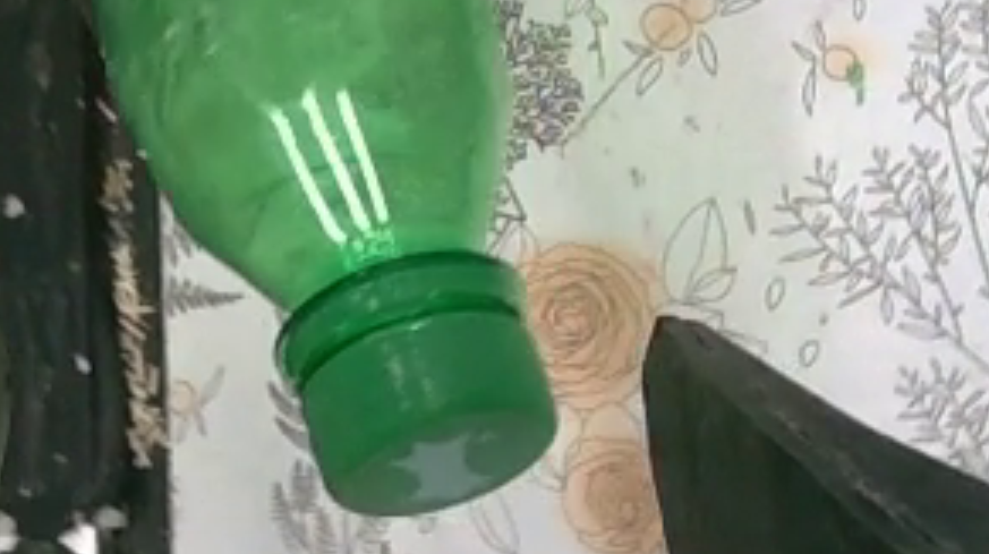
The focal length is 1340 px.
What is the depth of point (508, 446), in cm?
15.8
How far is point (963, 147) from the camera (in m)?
0.301
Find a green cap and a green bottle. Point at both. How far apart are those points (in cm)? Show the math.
Green cap: pixel (416, 368), depth ≈ 15.2 cm
Green bottle: pixel (293, 18), depth ≈ 16.9 cm
Offset across the image ≈ 4.4 cm
Depth offset = 16.9 - 15.2 = 1.7 cm
Total distance = √(offset across the image² + depth offset²) = √(4.4² + 1.7²) = 4.7 cm
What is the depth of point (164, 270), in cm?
35.9
